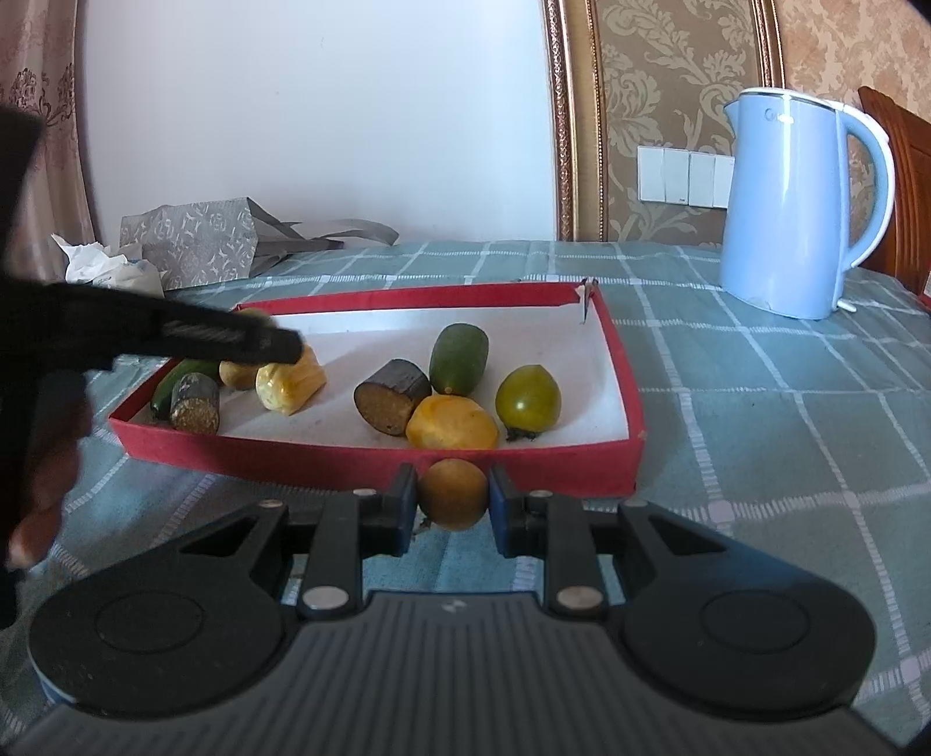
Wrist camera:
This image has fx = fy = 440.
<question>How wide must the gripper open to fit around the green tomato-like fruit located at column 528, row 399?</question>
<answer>3.5 cm</answer>
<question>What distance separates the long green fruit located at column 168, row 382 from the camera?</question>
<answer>26.2 cm</answer>
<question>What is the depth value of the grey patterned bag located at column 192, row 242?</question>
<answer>55.0 cm</answer>
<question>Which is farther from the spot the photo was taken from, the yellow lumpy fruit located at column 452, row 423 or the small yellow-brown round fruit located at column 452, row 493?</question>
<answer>the yellow lumpy fruit</answer>
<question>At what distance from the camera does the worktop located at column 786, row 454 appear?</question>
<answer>19.0 cm</answer>
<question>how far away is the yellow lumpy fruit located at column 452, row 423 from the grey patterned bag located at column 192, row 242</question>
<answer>56.2 cm</answer>
